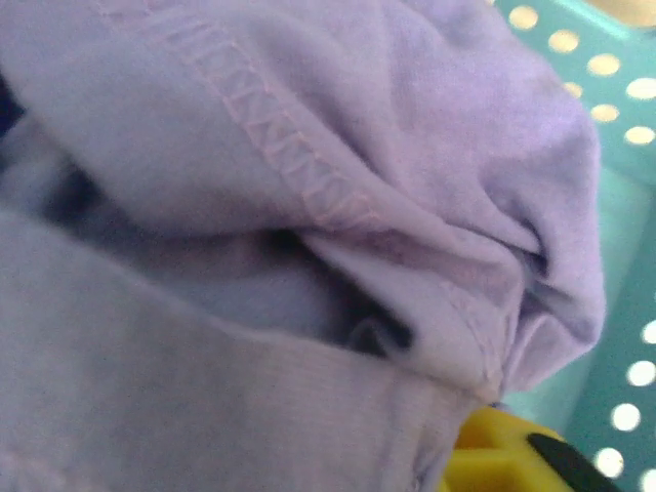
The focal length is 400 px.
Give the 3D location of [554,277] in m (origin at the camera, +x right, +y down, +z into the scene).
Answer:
(0.050, 0.007, 0.088)

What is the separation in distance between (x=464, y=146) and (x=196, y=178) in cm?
5.4

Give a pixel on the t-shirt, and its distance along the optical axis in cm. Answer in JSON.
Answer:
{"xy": [308, 154], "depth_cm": 6.5}

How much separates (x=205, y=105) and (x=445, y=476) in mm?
62

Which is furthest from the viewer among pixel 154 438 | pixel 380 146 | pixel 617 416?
pixel 617 416

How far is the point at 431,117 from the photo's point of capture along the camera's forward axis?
8.2cm

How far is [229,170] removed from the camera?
6.1 cm

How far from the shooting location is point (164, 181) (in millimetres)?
59

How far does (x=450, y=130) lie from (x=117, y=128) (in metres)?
0.06

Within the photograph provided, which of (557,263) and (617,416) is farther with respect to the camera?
(617,416)

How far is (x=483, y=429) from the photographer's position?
0.06 metres

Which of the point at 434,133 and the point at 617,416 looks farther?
the point at 617,416

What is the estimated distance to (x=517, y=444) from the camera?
0.199ft

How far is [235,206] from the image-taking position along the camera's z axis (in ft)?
0.20

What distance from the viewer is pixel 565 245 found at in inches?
3.44

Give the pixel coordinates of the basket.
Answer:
(625, 215)

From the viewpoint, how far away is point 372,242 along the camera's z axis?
2.73 inches

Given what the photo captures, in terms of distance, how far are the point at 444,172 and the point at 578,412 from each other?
0.12 m

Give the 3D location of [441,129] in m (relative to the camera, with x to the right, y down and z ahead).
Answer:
(0.023, -0.024, 0.083)
